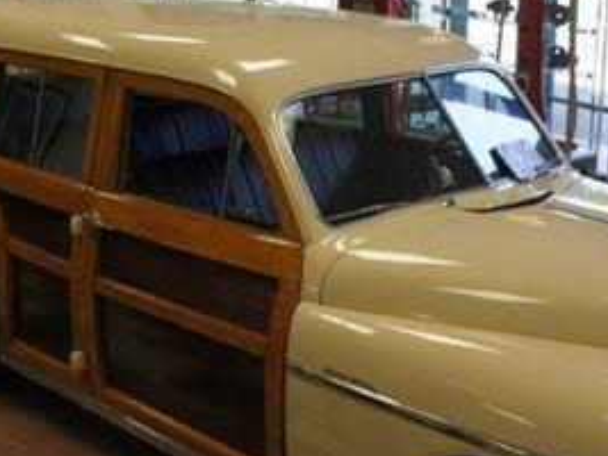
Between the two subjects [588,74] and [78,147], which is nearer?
[78,147]

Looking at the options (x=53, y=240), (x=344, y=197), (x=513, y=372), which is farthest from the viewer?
(x=53, y=240)

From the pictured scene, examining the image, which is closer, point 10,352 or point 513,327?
point 513,327

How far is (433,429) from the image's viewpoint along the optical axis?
3126 mm

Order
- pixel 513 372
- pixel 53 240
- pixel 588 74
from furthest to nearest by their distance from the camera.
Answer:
pixel 588 74 → pixel 53 240 → pixel 513 372

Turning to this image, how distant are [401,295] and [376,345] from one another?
6.9 inches

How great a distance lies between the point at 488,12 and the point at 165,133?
4.54 metres

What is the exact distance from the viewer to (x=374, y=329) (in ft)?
10.9

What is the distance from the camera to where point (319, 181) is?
366cm

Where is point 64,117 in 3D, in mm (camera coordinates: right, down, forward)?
(-860, -396, 4436)

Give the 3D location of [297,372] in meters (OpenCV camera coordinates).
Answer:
(-0.02, 0.41, 3.46)

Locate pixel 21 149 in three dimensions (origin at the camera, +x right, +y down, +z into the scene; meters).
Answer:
(-1.05, -0.29, 4.59)

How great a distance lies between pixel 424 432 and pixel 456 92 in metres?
1.40

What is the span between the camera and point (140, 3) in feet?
16.1

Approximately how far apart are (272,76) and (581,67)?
4.52 metres

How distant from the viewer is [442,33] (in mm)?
4449

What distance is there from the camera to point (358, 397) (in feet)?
10.9

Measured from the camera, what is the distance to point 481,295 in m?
3.30

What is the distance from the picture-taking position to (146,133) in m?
4.13

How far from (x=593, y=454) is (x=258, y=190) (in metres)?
1.37

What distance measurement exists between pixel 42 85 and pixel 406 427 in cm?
209

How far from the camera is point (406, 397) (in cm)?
319
